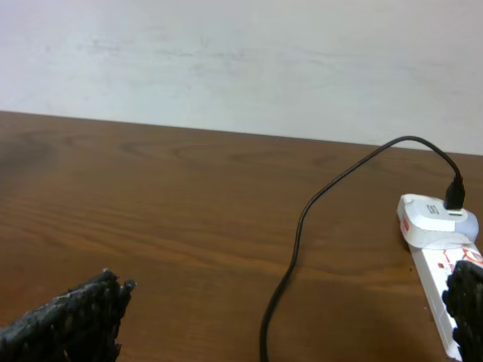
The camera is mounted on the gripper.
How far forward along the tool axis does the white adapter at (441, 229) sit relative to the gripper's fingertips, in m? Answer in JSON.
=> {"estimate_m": 0.195}
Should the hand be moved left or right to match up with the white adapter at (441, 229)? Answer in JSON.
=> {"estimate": "right"}
